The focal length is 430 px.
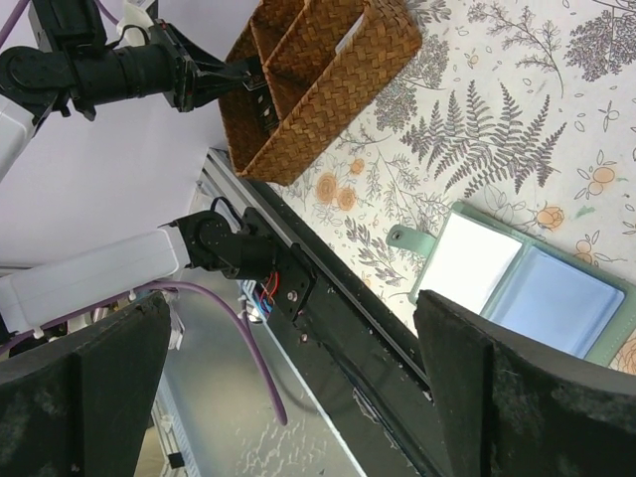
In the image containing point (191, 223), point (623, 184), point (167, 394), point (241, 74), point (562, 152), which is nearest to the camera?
point (623, 184)

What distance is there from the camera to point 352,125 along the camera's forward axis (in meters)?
0.51

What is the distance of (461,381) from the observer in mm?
109

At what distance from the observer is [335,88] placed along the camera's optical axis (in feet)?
1.48

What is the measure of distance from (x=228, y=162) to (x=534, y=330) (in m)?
0.59

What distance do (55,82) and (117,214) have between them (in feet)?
1.27

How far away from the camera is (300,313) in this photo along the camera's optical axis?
547 millimetres

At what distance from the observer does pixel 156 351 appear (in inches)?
5.07

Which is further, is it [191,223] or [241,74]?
[241,74]

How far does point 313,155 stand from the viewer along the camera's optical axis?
0.54m

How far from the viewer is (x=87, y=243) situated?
0.79 meters

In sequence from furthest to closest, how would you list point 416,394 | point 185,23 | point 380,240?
point 185,23
point 380,240
point 416,394

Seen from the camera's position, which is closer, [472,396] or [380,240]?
[472,396]

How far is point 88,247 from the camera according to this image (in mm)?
790

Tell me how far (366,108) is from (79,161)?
49.7cm

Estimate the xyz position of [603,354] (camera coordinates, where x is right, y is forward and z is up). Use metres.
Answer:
(0.189, 0.292, -0.077)

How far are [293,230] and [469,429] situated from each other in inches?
19.18

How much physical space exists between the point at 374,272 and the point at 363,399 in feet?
0.44

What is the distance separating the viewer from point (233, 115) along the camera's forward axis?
0.61 meters

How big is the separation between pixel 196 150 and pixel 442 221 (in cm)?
54.5

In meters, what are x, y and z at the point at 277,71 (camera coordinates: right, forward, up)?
(-0.050, 0.524, 0.204)

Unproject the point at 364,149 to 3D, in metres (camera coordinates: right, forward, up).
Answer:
(0.051, 0.491, 0.100)
